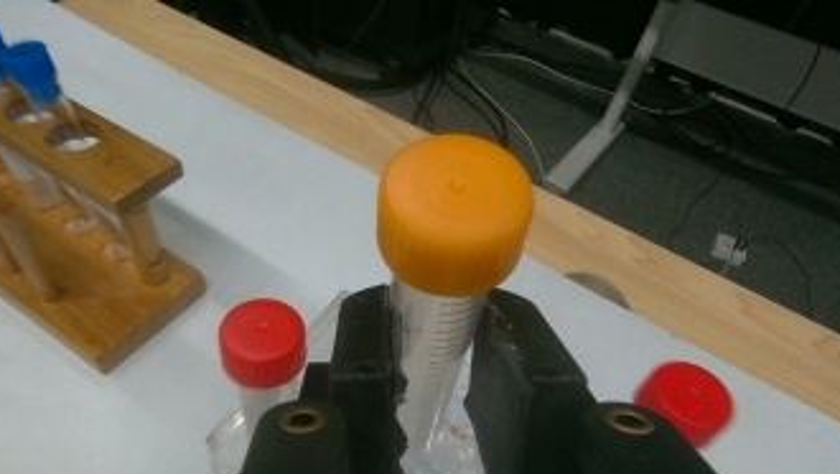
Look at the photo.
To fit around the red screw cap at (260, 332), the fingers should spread 2.0 cm.
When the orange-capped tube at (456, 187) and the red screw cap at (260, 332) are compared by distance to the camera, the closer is the orange-capped tube.
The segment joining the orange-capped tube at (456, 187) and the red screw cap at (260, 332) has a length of 7.5 cm.
